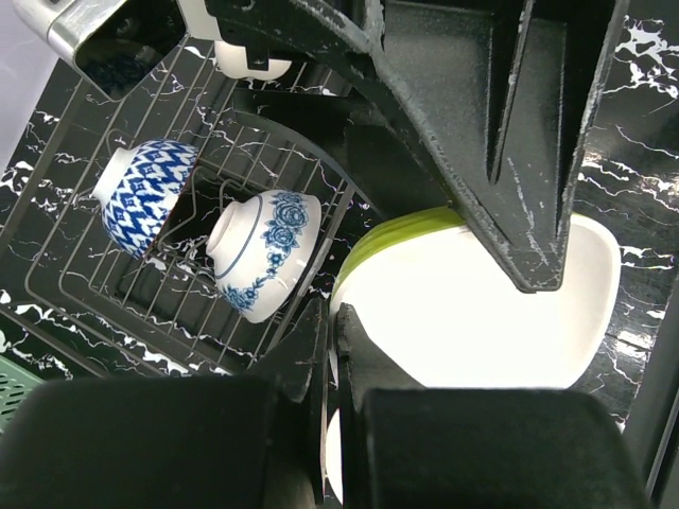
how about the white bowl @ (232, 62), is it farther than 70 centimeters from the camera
no
